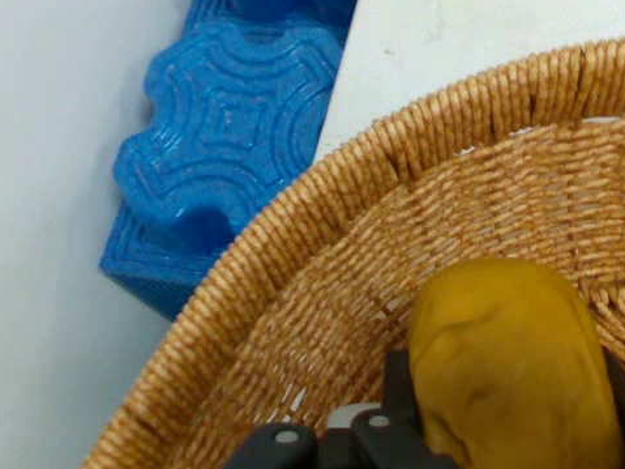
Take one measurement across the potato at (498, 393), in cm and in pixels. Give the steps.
Physical span ≈ 3.9 cm
Edge pixels: (417, 410), (606, 372)
Span in pixels = √((606 − 417)² + (410 − 372)²) = 193 px
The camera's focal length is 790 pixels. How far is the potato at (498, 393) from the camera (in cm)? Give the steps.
Depth = focal length × physical span ÷ span in pixels = 790 × 3.9 ÷ 193 = 16.0 cm
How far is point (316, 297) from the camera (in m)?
0.23
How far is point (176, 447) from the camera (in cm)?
21.1
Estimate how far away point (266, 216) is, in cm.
20.5
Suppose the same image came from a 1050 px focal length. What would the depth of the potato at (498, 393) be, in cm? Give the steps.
Depth = focal length × physical span ÷ span in pixels = 1050 × 3.9 ÷ 193 = 21.2 cm
